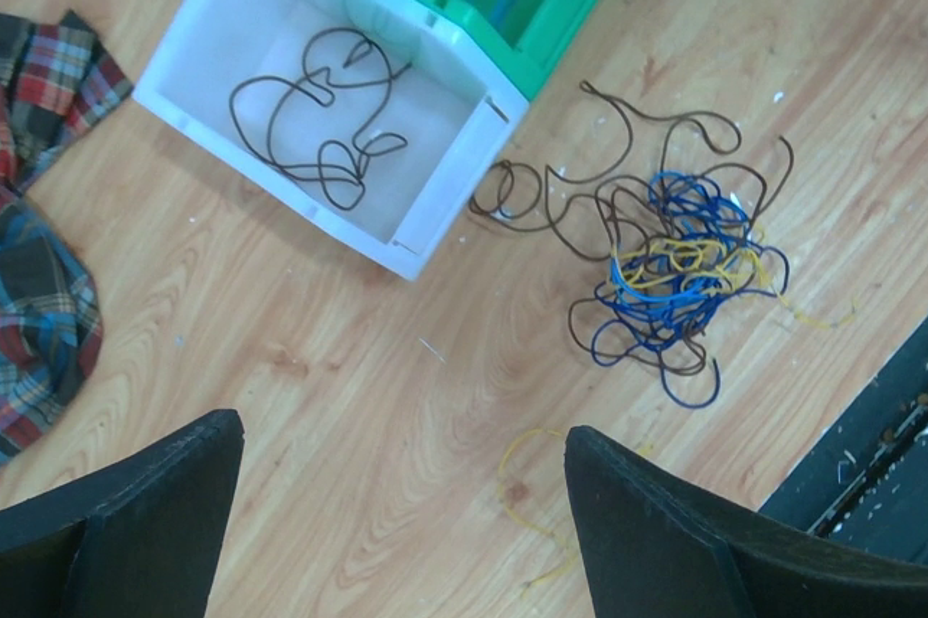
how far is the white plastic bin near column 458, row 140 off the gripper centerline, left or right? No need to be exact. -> 26 mm to the right, roughly.
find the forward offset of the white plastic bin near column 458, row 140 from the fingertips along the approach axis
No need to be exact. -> That'd be 226 mm.
